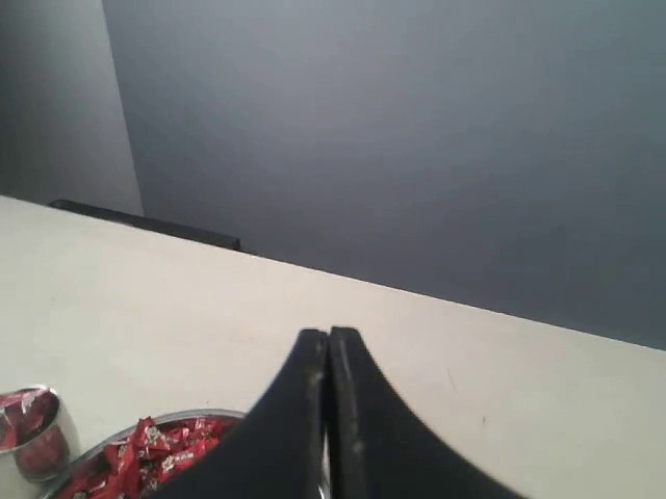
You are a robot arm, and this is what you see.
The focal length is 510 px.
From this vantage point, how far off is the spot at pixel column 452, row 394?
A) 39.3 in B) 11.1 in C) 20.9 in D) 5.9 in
C)
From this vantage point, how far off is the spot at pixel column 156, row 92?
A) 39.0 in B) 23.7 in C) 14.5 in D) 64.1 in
A)
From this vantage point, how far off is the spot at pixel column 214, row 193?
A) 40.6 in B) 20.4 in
A)
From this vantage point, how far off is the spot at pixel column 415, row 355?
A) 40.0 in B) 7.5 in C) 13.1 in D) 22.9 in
D)
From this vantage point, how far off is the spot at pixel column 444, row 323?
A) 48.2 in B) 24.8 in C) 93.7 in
B)
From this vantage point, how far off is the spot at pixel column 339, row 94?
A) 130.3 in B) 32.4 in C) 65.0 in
B)
